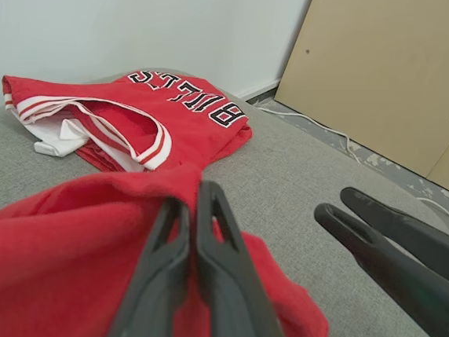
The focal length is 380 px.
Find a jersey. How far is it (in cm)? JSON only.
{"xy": [151, 122], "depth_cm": 33.7}
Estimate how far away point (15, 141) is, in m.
0.333
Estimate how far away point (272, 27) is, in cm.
114.1
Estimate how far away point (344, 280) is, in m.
0.305
